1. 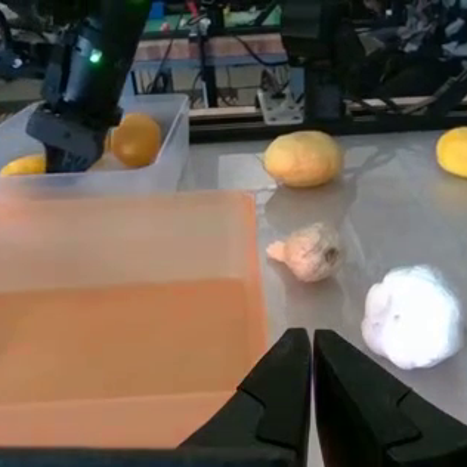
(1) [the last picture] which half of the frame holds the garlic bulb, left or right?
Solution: Right.
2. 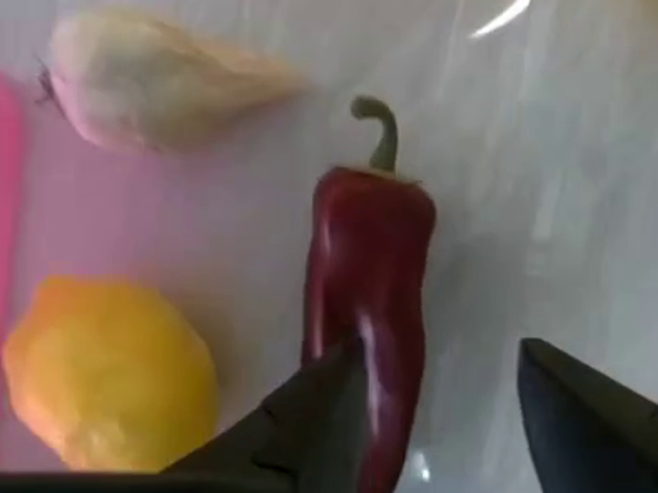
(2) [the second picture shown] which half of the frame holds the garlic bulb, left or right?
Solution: Left.
